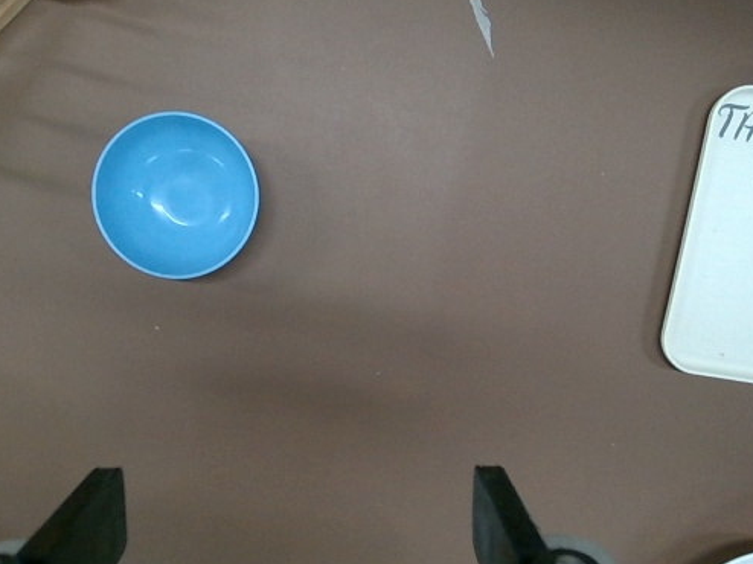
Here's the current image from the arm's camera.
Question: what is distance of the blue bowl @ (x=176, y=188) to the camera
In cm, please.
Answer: 51.4 cm.

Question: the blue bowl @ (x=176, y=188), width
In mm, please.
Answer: 134 mm.

